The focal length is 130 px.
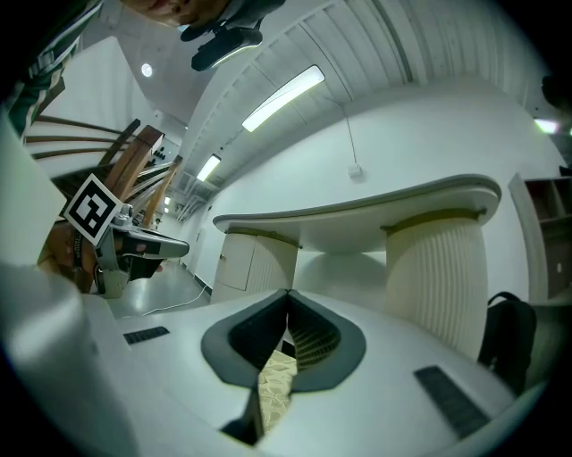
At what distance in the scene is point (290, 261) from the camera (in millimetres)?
605

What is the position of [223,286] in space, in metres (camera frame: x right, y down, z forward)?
(-0.259, 0.242, 0.504)

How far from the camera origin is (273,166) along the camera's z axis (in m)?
1.708

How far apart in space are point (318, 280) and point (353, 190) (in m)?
0.640

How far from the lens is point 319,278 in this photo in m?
0.800

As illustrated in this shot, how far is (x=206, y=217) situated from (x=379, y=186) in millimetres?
3388

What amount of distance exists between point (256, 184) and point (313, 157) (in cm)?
91.0

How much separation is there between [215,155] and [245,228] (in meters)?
2.276

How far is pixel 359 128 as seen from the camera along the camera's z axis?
100.0 centimetres

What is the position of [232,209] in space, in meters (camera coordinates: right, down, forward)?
(-0.836, -0.289, 2.006)

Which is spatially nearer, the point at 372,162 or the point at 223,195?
the point at 372,162

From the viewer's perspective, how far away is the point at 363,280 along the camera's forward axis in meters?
0.629

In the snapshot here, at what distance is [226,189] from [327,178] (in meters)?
2.408

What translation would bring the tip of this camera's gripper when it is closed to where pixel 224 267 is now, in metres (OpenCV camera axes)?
(-0.253, 0.114, 0.420)

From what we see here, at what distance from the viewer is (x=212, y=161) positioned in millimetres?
2150

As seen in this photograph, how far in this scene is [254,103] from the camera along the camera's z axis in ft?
4.607

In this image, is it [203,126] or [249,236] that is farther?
[203,126]

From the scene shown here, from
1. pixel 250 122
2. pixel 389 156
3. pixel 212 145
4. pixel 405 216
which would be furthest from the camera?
pixel 212 145

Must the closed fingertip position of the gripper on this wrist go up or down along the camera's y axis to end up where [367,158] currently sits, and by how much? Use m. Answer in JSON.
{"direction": "up", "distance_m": 0.573}

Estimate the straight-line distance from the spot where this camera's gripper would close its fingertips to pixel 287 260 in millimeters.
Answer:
490

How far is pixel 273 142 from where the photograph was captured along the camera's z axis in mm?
1979

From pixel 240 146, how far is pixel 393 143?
2292mm

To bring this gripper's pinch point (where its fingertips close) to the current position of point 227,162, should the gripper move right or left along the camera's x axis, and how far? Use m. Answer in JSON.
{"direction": "left", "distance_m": 1.246}

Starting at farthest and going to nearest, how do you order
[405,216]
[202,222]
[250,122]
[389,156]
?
[202,222] > [250,122] > [389,156] > [405,216]

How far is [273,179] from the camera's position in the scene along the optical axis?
156.9cm

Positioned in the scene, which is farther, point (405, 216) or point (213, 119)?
point (213, 119)

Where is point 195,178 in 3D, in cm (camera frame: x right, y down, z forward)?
(-230.7, -124.0, 292.0)
